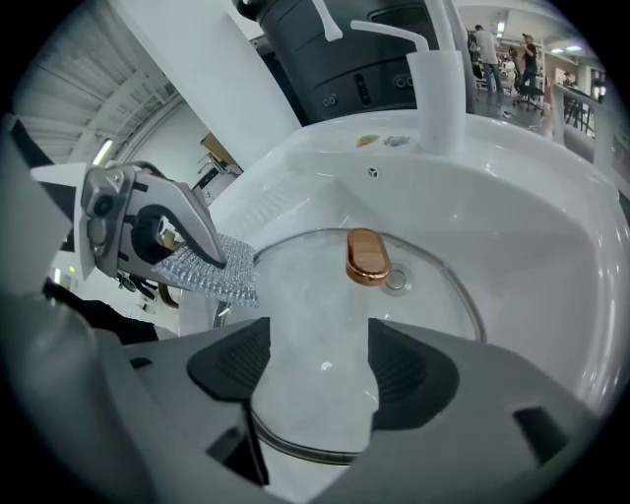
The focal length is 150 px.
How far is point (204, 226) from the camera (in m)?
0.111
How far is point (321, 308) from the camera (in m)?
0.249
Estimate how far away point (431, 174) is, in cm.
14.7
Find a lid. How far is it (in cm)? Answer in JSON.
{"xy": [315, 295], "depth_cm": 26.3}
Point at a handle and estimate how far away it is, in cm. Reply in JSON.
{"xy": [366, 256], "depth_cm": 12.1}
